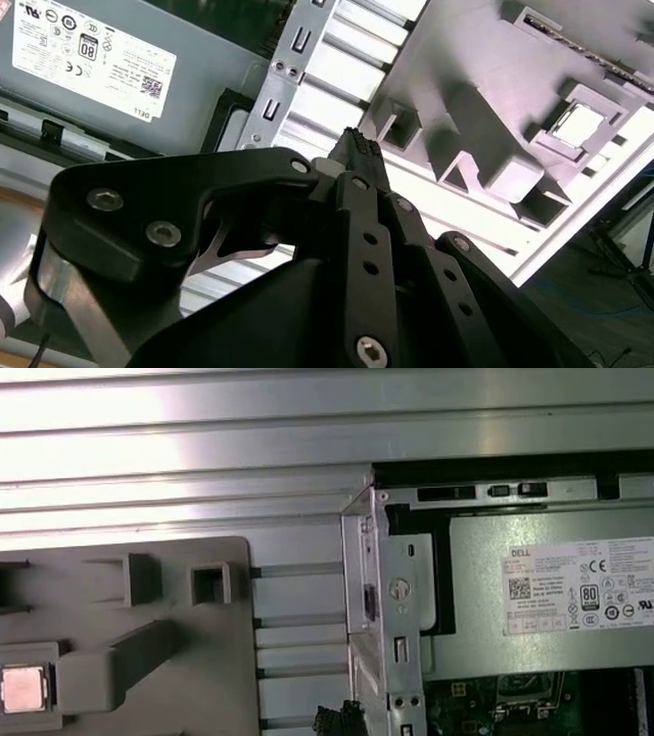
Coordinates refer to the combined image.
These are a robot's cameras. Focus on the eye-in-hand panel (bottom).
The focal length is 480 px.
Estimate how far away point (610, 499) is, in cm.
22.1
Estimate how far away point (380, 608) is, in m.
0.212
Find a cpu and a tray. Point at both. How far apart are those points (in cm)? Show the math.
Cpu: pixel (27, 687), depth ≈ 35.2 cm
Tray: pixel (169, 731), depth ≈ 36.7 cm
Gap in the image plane ≈ 10.9 cm
Depth gap = 36.7 − 35.2 = 1.5 cm
Straight-line distance = √(gap in the image plane² + depth gap²) = √(10.9² + 1.5²) = 11.0 cm
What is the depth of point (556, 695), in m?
0.363
